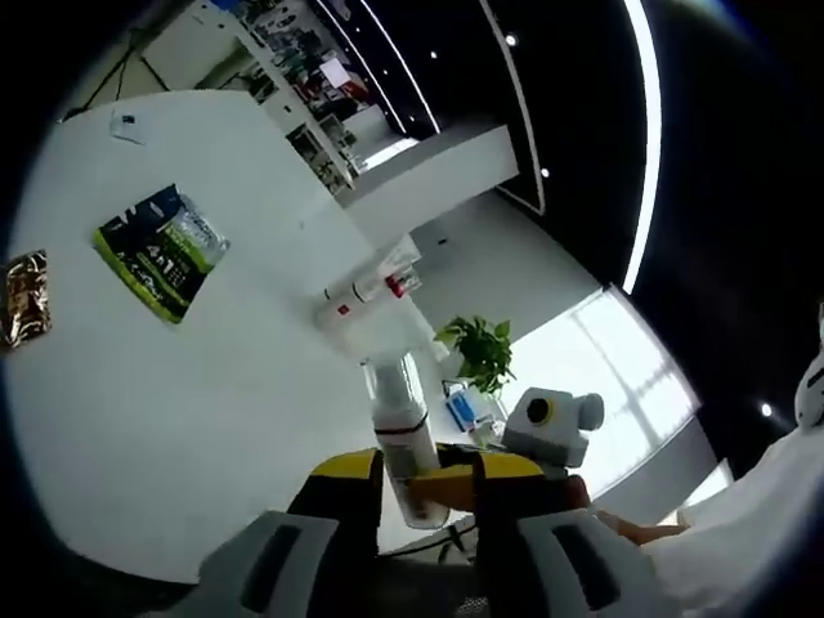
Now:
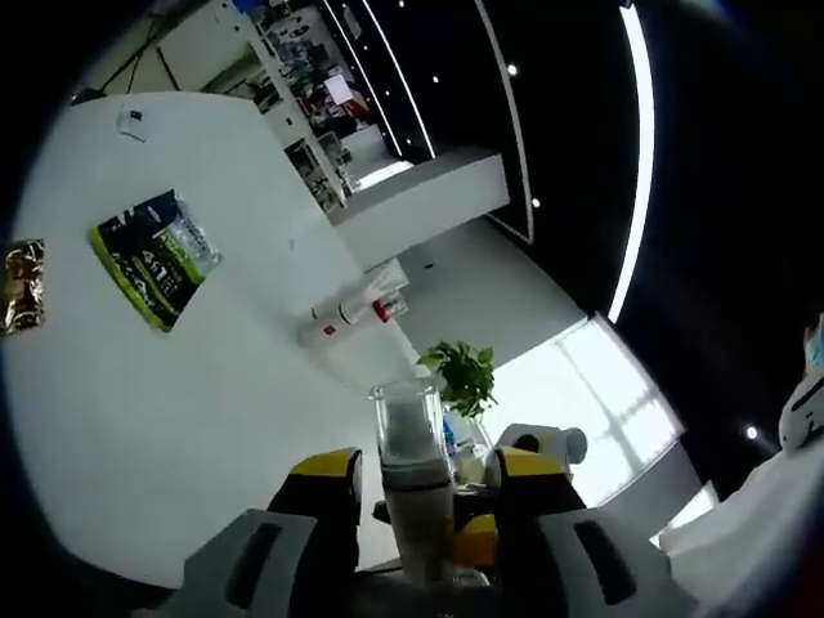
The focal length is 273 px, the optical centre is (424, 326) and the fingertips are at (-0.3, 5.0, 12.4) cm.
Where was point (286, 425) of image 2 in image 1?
[304, 409]
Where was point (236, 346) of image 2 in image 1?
[250, 332]
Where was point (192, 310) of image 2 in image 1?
[202, 299]
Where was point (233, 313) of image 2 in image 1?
[245, 299]
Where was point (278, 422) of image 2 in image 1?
[296, 407]
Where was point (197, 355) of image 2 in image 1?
[210, 344]
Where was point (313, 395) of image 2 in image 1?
[331, 377]
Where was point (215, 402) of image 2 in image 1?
[230, 390]
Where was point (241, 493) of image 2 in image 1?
[257, 482]
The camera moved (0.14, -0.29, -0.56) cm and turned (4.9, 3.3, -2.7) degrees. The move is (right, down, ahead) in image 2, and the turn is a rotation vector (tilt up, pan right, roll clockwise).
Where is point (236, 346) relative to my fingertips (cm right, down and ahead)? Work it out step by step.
Same point in image 1: (250, 332)
Lens distortion: too large to triangulate
Depth ≈ 22.7 cm
Right of the camera ≈ -19.0 cm
Down from the camera ≈ 2.1 cm
From the fingertips = (right, down, depth) − fingertips = (-19.0, 2.1, 22.7) − (-0.3, 5.0, 12.4) = (-18.7, -2.9, 10.3) cm
Is that point where the fingertips would close? no
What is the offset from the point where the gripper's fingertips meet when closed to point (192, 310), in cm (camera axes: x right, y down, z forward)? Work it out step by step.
Same point in image 1: (202, 299)
Lens distortion: too large to triangulate
Depth ≈ 18.0 cm
Right of the camera ≈ -21.0 cm
Down from the camera ≈ -1.4 cm
From the fingertips = (right, down, depth) − fingertips = (-21.0, -1.4, 18.0) − (-0.3, 5.0, 12.4) = (-20.7, -6.4, 5.6) cm
Is that point where the fingertips would close? no
